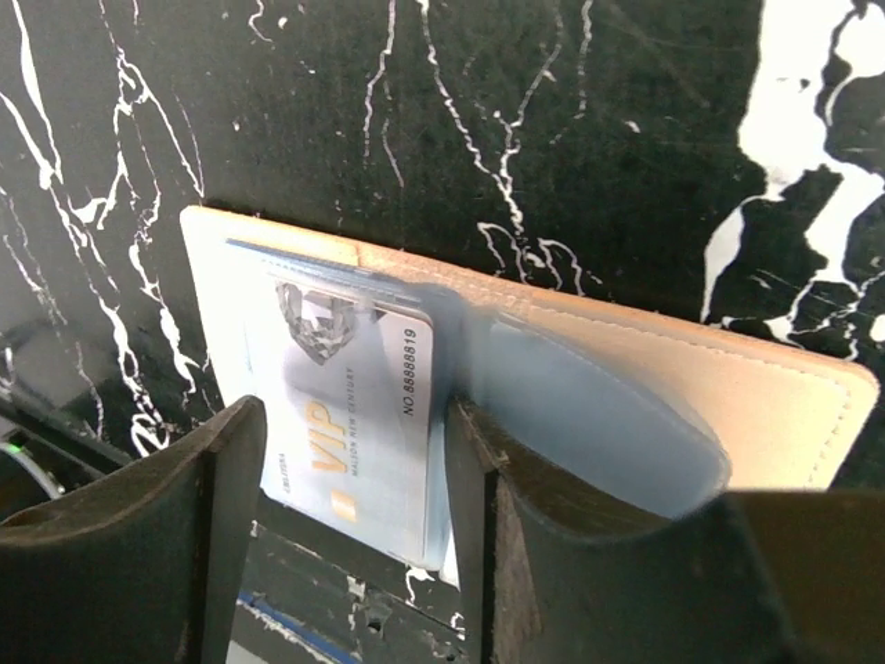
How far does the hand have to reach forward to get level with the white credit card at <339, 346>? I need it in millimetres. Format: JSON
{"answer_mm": 11}
